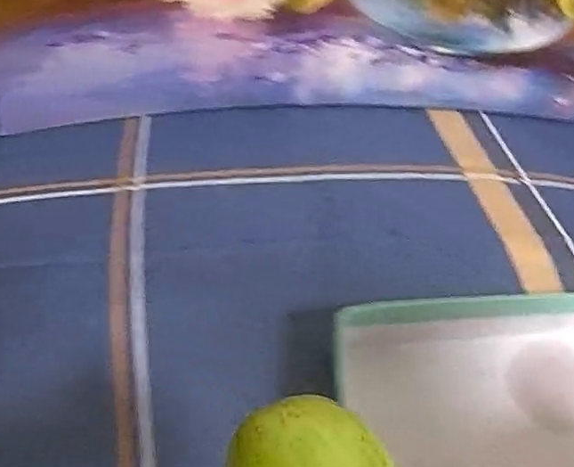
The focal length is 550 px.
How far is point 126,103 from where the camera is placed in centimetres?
33.7

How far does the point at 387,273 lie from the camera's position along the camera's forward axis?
0.881ft

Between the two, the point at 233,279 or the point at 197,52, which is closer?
the point at 233,279

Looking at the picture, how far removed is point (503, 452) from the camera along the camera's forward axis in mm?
211

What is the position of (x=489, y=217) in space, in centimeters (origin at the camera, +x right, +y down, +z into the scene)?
(11.6, -1.2, 30.1)

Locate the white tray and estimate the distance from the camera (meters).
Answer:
[553, 441], 0.216 meters

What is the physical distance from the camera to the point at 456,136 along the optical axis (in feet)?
1.17

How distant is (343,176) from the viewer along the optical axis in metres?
0.32

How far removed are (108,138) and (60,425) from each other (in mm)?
185

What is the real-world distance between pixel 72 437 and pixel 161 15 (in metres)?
0.24

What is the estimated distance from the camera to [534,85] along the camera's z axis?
373 millimetres

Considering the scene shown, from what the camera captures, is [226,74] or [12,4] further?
[226,74]

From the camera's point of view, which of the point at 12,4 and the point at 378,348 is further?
the point at 12,4

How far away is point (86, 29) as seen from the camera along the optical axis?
11.93 inches

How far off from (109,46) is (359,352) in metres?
0.23

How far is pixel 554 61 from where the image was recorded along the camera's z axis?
362 mm

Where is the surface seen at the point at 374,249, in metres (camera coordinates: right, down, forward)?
(0.045, 0.008, 0.279)

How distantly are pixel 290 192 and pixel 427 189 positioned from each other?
81 millimetres
